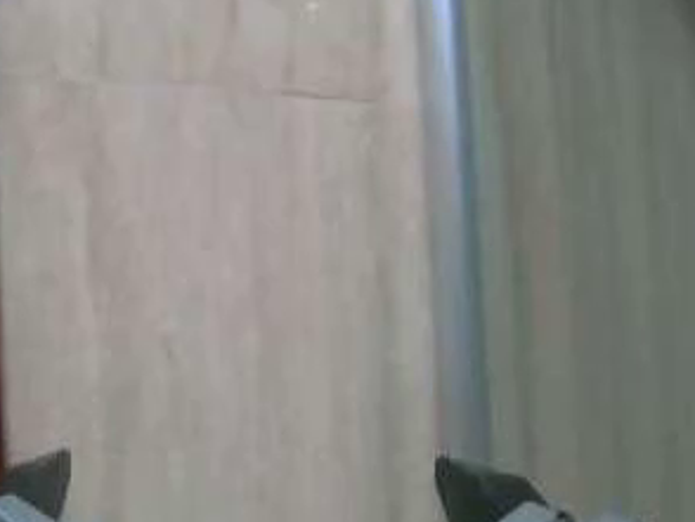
In terms of distance to the camera, between the spot at (256, 50) and the spot at (393, 50) the larger belongs to the spot at (393, 50).
As the crow flies, the spot at (199, 372) to the spot at (213, 355) is 1.7 cm.
In camera coordinates, the spot at (284, 298) has a depth of 68.8 cm.
The spot at (213, 355) lies at roughly 63.0 cm from the camera.
Looking through the camera, the spot at (199, 372) is about 61.9 cm away.
